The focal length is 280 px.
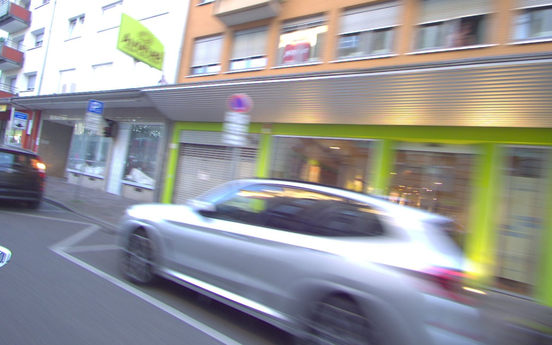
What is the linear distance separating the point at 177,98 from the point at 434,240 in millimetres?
8817

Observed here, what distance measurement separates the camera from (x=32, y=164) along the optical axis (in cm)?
731

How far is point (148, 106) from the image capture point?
11.8 meters

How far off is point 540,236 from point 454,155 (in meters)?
2.32

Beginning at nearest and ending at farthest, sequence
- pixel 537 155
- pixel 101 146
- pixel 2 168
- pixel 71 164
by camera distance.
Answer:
pixel 537 155 → pixel 2 168 → pixel 101 146 → pixel 71 164

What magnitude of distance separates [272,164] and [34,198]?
6397mm

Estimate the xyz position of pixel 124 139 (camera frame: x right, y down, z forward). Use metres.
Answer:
(-6.90, -1.80, 12.83)

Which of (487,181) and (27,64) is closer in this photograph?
(487,181)

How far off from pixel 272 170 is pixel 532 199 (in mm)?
6264

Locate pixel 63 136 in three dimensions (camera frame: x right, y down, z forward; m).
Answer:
(-13.76, -2.70, 18.25)

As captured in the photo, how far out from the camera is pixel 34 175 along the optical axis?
7.22 metres

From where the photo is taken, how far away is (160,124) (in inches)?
455

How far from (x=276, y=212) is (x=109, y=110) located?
1374 cm

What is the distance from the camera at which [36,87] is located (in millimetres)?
17822

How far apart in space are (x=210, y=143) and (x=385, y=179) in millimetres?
6026

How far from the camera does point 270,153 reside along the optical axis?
8771 mm

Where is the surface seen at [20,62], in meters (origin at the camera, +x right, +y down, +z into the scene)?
(-17.37, -7.66, 19.22)

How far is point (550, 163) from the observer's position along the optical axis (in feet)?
19.1

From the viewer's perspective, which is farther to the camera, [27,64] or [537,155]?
[27,64]

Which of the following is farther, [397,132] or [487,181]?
[397,132]

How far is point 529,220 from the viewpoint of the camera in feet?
18.4

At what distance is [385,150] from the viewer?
7.05 meters

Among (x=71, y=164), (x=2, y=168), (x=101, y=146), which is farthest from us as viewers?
(x=71, y=164)
